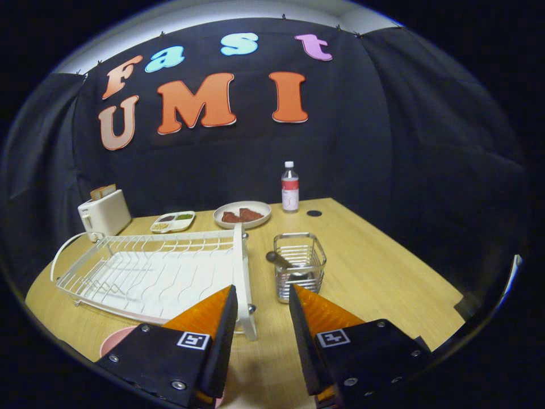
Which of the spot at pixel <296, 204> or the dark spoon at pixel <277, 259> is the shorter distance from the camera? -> the dark spoon at pixel <277, 259>
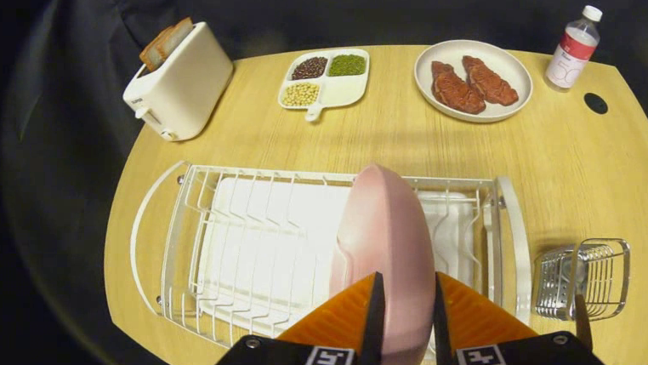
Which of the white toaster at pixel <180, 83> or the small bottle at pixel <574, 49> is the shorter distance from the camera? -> the small bottle
